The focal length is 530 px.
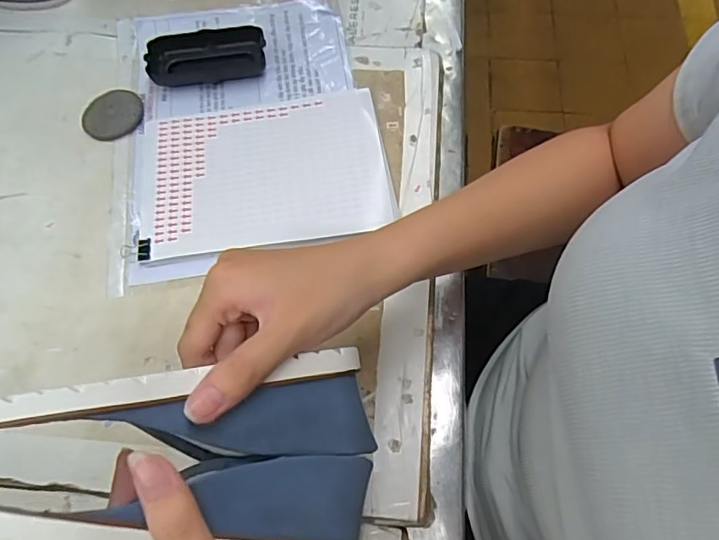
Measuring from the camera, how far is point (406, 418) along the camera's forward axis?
0.376 meters

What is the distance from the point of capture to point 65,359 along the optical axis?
1.315ft

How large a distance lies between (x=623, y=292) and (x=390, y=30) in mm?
417

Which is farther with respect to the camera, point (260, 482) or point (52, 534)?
point (260, 482)

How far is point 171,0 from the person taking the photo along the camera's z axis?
578 mm

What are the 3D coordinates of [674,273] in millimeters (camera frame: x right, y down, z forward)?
(123, 1, 208)

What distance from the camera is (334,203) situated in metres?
0.448

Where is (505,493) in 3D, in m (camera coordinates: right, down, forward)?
(0.105, 0.161, 0.383)

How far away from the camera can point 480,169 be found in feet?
4.752

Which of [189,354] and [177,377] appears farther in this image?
[189,354]

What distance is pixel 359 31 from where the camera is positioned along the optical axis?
0.547 meters

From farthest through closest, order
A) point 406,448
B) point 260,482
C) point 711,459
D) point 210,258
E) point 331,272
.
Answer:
point 210,258 > point 406,448 > point 331,272 > point 260,482 > point 711,459

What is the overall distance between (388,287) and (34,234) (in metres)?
0.330

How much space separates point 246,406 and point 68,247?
0.907 feet

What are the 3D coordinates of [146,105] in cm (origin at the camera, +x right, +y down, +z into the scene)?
(-20.3, -15.7, 50.5)

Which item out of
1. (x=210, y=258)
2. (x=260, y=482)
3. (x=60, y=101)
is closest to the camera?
(x=260, y=482)

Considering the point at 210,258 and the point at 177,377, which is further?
the point at 210,258

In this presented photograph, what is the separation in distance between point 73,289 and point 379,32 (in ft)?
1.245

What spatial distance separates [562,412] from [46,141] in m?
0.494

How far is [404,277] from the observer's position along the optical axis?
0.997 feet

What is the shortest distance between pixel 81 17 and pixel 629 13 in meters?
1.649

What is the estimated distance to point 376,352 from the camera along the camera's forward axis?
0.399m

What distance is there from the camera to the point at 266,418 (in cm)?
26.1
